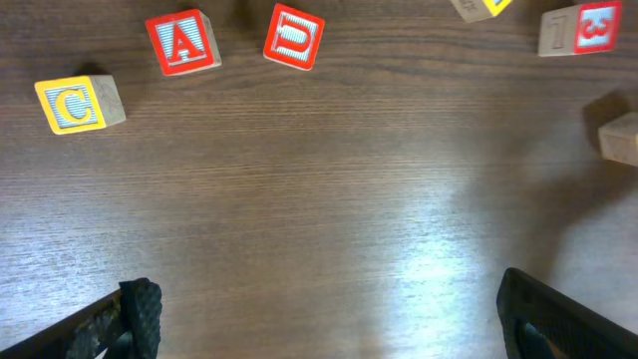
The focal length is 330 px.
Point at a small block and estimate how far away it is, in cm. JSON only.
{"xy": [619, 133], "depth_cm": 25.5}
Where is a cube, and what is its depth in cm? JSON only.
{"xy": [295, 31], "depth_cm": 18.6}
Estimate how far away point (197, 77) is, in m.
0.215
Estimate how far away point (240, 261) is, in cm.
26.3
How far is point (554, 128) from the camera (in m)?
0.264
